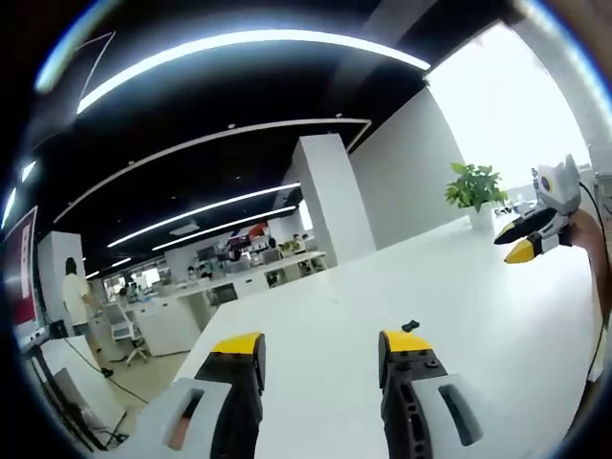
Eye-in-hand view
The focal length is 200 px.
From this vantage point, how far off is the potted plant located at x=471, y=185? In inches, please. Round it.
The camera is 31 in from the potted plant located at x=471, y=185.
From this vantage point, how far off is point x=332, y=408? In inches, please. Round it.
The camera is 7 in from point x=332, y=408.
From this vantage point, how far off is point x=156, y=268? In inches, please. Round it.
The camera is 163 in from point x=156, y=268.
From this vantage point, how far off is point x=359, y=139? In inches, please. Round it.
The camera is 137 in from point x=359, y=139.
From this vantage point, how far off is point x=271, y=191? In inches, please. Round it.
The camera is 190 in from point x=271, y=191.
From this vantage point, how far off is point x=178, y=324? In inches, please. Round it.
The camera is 80 in from point x=178, y=324.
